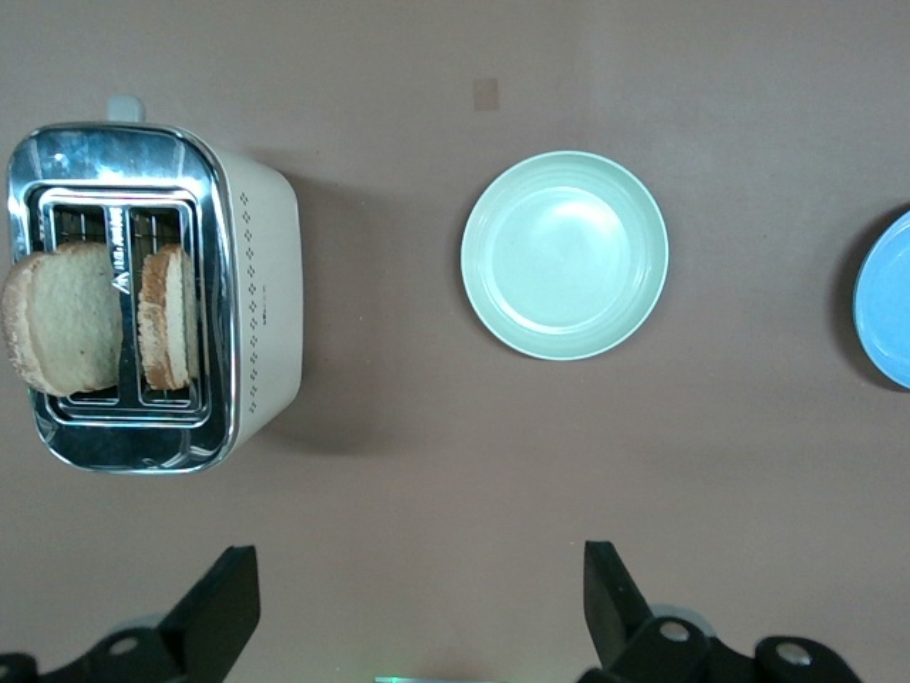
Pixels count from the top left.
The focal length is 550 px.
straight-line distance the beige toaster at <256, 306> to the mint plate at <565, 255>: 294 mm.
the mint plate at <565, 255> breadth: 201 mm.
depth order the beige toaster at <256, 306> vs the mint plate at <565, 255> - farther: The mint plate.
